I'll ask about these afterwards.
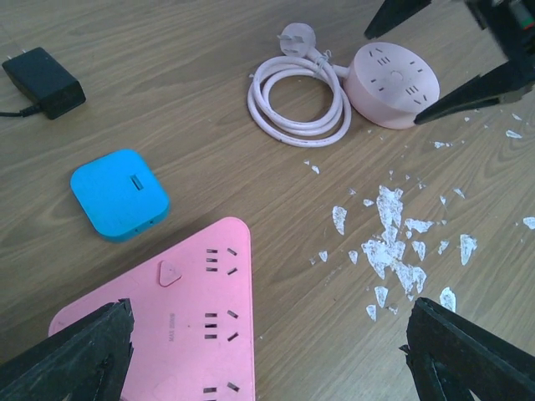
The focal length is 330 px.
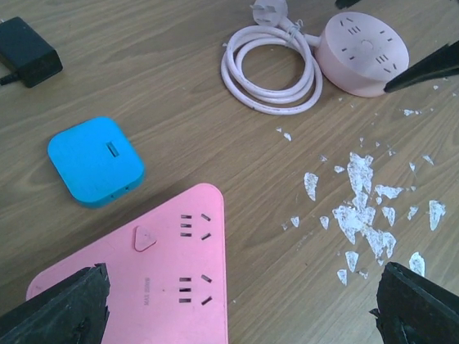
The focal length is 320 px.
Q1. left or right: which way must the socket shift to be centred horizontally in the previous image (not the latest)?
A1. right

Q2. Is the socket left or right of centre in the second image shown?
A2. left

